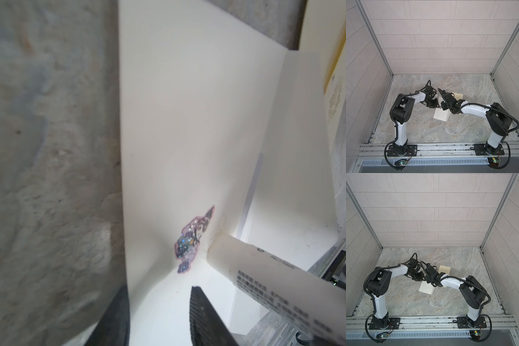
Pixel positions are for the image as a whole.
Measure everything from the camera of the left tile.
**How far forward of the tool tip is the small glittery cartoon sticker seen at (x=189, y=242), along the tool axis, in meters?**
0.024

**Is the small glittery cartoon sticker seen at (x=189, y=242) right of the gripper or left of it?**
right

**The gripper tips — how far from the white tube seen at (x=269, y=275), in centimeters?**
5.7

